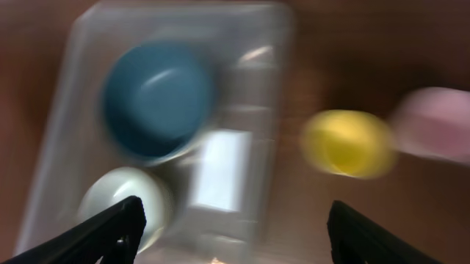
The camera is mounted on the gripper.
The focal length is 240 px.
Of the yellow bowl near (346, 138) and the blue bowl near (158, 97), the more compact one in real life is the yellow bowl.
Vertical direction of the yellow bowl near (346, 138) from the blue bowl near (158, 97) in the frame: down
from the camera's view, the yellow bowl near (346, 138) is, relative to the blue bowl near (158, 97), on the right.
